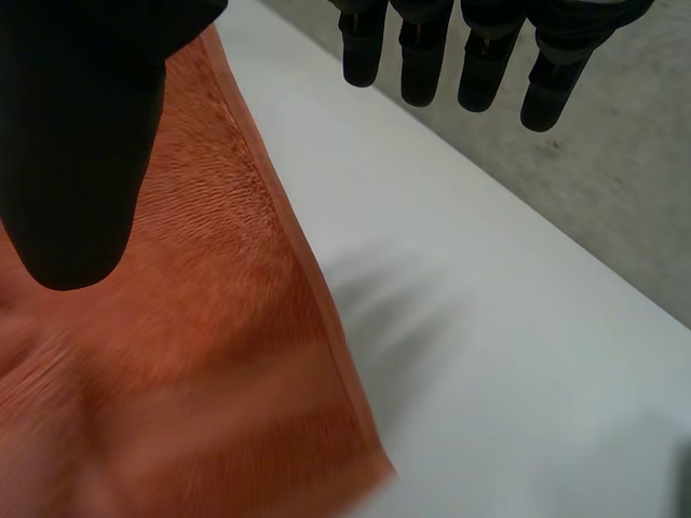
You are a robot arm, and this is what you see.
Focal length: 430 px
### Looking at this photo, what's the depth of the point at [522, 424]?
10.7 inches

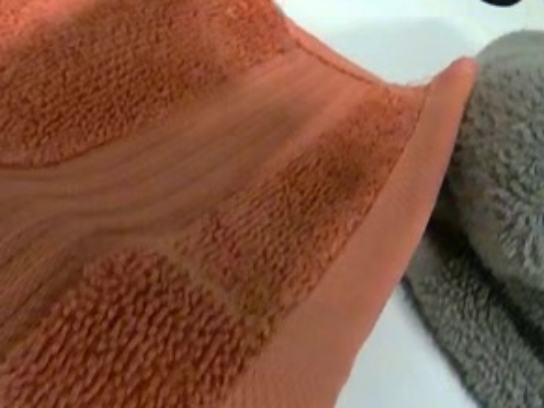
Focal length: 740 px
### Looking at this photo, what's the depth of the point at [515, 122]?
7.7 inches

